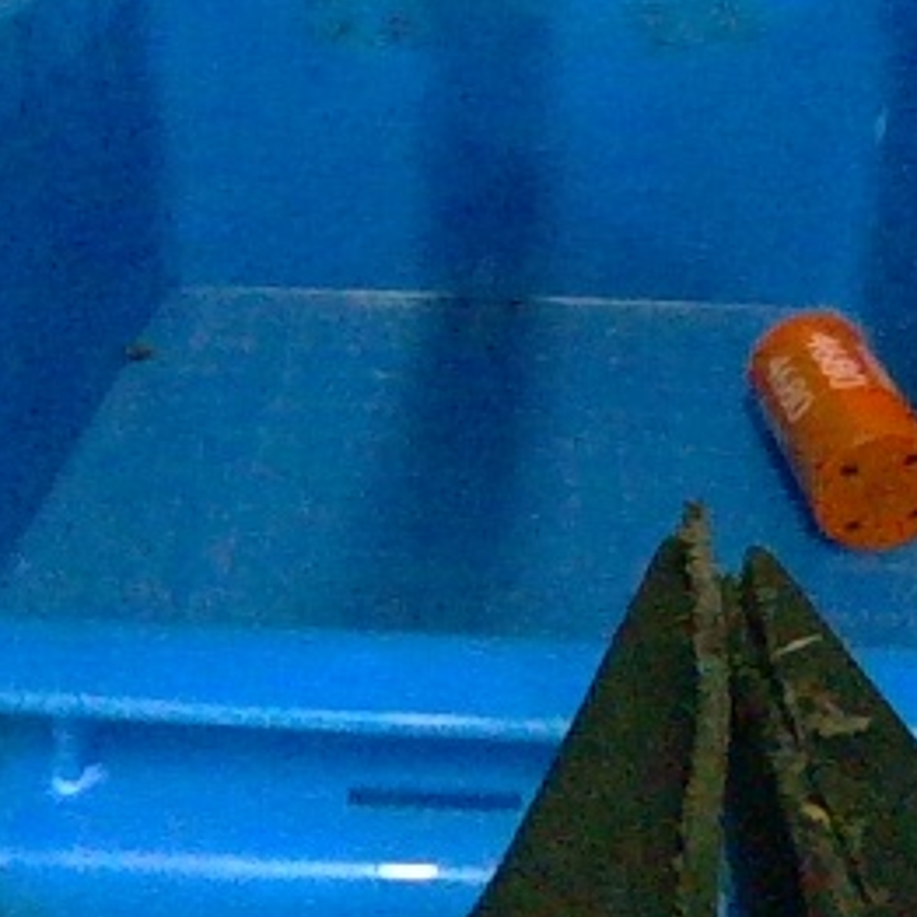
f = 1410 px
- How wide does the hand have to open to take the orange cap? Give it in centimetres. Answer in a sentence.
- From the image, the width of the orange cap is estimated at 4.3 cm.
- At what distance from the camera does the orange cap appear? Give it in centimetres. Answer in a sentence.
- Relative to the camera, the orange cap sits at a depth of 43.4 cm.
- How long is the orange cap at its longest point? Give it in centimetres. Answer in a sentence.
- The real-world length of the orange cap comes to approximately 8.4 cm.
